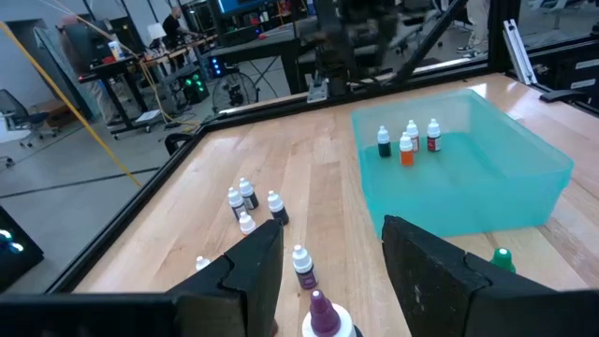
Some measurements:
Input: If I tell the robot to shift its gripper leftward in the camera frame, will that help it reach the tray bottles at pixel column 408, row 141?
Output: No.
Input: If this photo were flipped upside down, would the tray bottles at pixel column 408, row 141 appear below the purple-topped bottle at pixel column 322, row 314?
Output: Yes.
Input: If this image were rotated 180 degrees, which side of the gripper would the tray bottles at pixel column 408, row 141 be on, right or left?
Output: Left.
